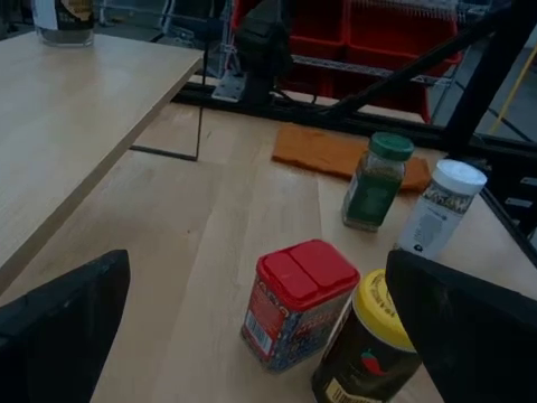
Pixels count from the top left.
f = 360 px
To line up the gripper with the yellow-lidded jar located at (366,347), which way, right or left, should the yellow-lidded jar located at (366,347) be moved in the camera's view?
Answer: Left.
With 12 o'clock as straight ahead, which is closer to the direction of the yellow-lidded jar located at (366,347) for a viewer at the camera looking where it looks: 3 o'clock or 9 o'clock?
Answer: 3 o'clock.
